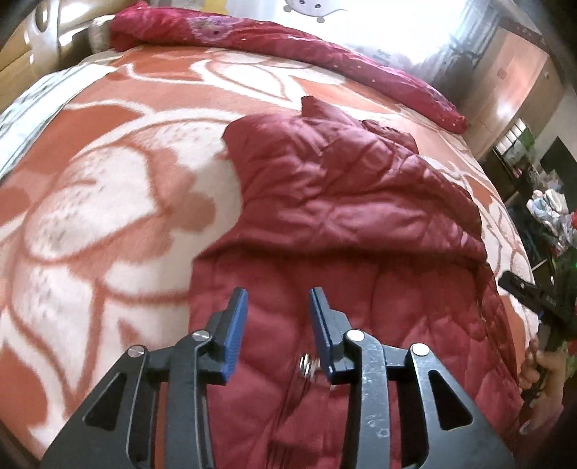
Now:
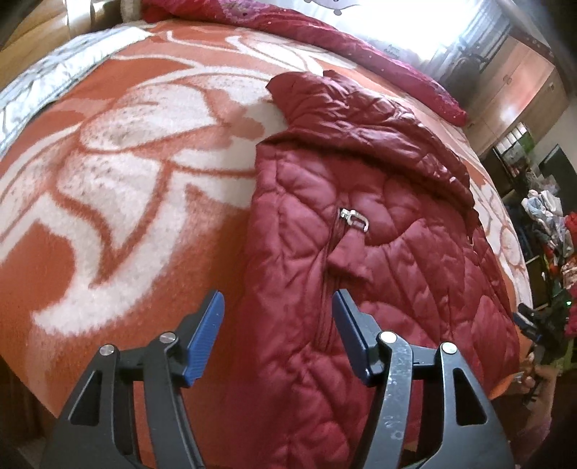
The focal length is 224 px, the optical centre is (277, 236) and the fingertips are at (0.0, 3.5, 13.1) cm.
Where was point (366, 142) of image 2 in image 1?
[349, 237]
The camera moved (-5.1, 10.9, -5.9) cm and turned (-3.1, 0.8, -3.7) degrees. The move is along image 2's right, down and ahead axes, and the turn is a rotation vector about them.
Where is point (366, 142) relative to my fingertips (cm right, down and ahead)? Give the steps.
In image 1: (349, 237)
Lens distortion: too large to triangulate
Estimated depth ≈ 24.2 cm
Right of the camera ≈ 11.0 cm
Down from the camera ≈ -11.5 cm
From the fingertips = (right, down, depth) − fingertips = (11.0, -11.5, 24.2) − (0.0, 3.5, 13.1) = (11.0, -15.0, 11.1) cm
Between the fingers? no
